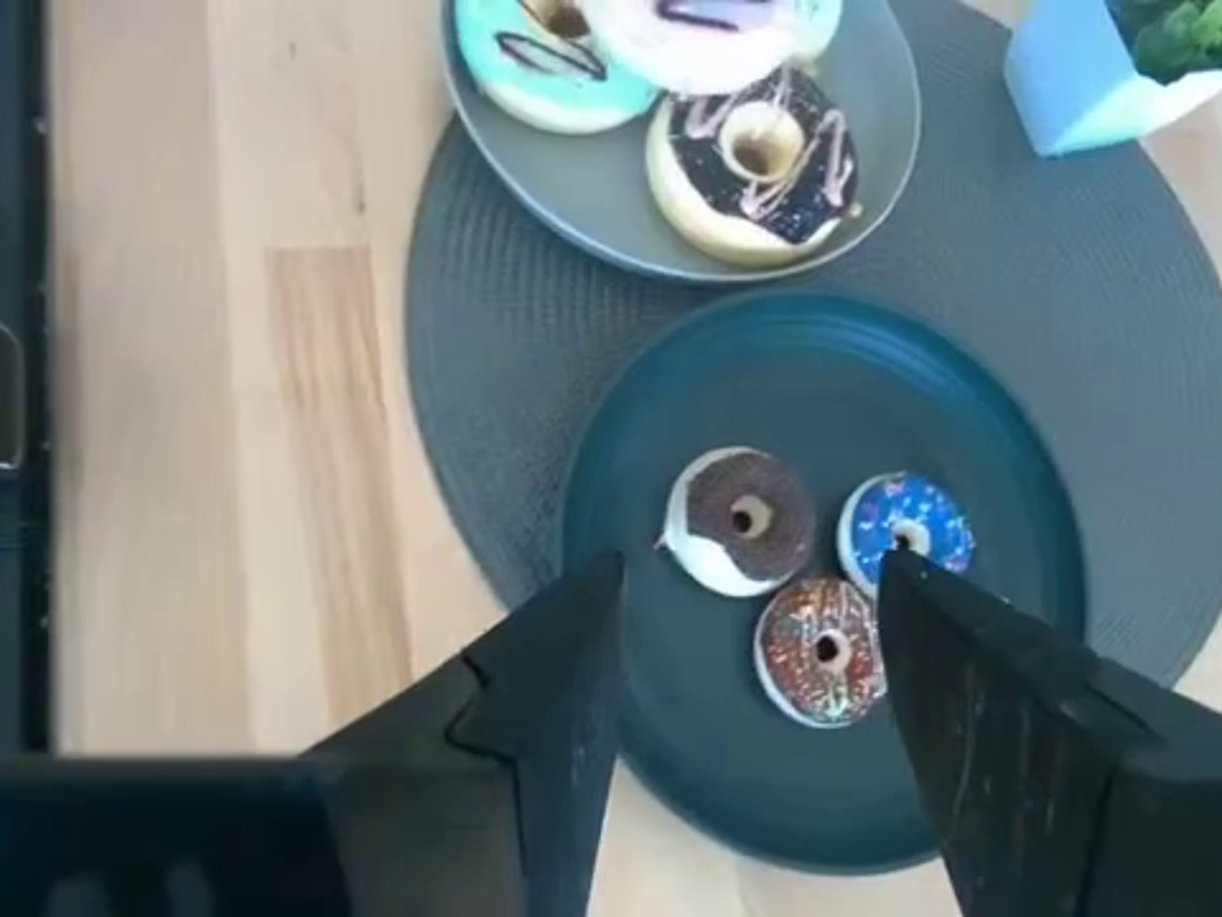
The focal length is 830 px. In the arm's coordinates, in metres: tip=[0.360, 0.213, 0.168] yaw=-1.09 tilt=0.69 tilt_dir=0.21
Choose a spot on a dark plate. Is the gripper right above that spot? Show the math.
Dark plate: pixel (640, 739)
Where the gripper would land: (607, 671)
Offset right in the image ≈ 0.009 m
Offset up in the image ≈ -0.022 m
Image right, in the arm's axes = (cos(yaw), sin(yaw)) = (cos(-1.09), sin(-1.09)) = (0.462, -0.887)
Image up, in the arm's axes = (-sin(yaw), cos(yaw)) = (0.887, 0.462)
Move = offset right * image right + offset up * image up = 0.009 * (0.462, -0.887) + (-0.022) * (0.887, 0.462) = (-0.015, -0.018) m
New position = tip + move = (0.360, 0.213) + (-0.015, -0.018) = (0.345, 0.195) m
Distance to move = sqrt((-0.015)^2 + (-0.018)^2) = 0.023 m
Lined up (within 0.02 m)? 0.023 >= 0.02, so no
